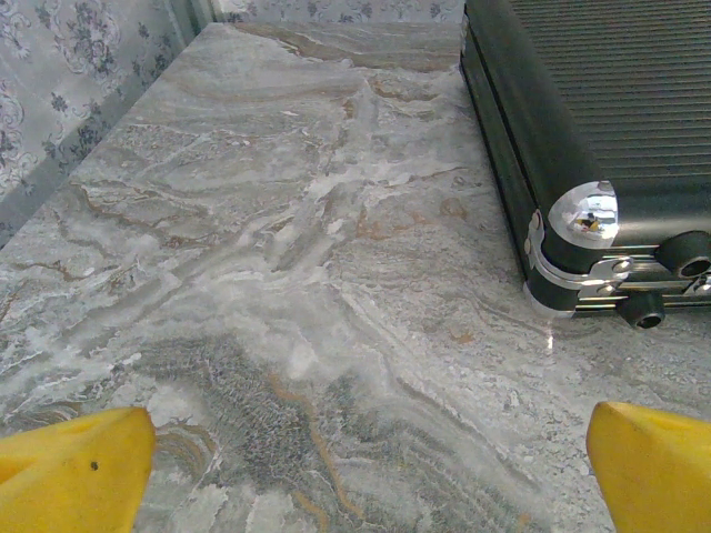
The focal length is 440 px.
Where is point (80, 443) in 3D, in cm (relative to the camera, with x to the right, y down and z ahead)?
(-4.8, 3.0, 7.3)

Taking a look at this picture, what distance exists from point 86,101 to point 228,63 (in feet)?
0.367

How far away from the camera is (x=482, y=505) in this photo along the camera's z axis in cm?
14.0

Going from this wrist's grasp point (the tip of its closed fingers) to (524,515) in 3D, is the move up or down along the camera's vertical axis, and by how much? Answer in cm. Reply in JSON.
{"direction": "down", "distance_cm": 4.4}

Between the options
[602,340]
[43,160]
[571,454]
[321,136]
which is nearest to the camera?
[571,454]

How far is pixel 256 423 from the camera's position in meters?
0.163

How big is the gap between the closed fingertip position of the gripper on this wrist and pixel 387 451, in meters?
0.068

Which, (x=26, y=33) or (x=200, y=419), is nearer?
(x=200, y=419)

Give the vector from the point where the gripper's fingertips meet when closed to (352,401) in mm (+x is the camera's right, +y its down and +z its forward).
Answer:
(-4, 16, 72)

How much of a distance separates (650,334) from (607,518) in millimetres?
74

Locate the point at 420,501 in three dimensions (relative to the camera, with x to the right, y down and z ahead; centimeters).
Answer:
(2.0, 7.7, 14.2)

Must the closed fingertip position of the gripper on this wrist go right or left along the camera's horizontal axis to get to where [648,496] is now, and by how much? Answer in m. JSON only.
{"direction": "right", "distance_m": 0.048}

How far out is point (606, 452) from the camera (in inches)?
3.42

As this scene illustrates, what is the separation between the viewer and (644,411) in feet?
0.271

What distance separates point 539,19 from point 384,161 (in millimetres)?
104

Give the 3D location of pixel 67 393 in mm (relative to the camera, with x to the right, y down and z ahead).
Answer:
(-120, 52, 176)

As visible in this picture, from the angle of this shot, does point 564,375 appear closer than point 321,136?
Yes

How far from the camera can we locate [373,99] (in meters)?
0.297

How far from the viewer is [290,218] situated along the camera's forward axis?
230 mm

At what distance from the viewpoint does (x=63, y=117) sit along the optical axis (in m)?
0.315

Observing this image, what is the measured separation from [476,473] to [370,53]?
305 mm

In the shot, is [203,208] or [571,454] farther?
[203,208]

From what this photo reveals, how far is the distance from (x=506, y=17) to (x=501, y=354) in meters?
0.166

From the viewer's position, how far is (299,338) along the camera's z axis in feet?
0.605

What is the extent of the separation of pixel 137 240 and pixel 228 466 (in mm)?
134

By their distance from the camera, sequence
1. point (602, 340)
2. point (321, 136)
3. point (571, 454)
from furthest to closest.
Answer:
point (321, 136), point (602, 340), point (571, 454)

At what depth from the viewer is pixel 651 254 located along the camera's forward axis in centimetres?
13.5
